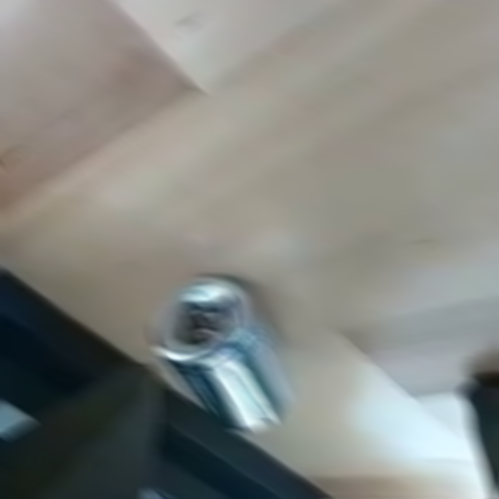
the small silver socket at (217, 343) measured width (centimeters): 1.3
